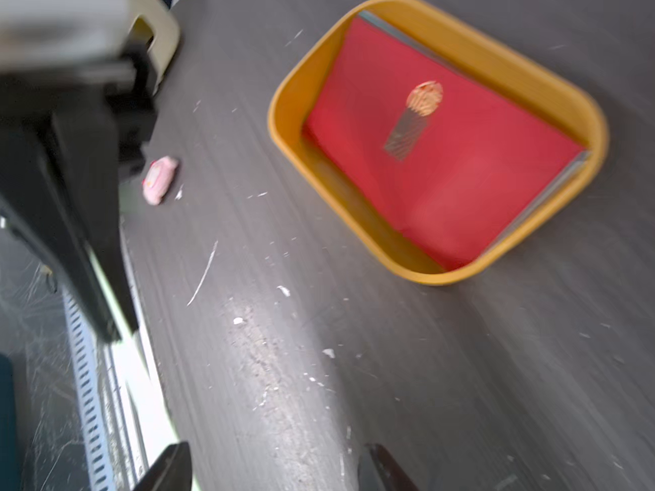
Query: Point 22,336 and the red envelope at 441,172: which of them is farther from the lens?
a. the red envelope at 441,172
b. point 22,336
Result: b. point 22,336
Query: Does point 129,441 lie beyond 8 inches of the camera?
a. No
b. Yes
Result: b. Yes
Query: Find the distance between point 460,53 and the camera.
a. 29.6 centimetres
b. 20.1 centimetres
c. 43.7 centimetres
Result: a. 29.6 centimetres
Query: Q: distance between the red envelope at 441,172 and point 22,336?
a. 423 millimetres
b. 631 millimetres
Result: b. 631 millimetres
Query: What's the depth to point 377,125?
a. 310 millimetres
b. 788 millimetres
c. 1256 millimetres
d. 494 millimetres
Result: a. 310 millimetres
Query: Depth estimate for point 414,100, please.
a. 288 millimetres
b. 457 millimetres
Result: a. 288 millimetres
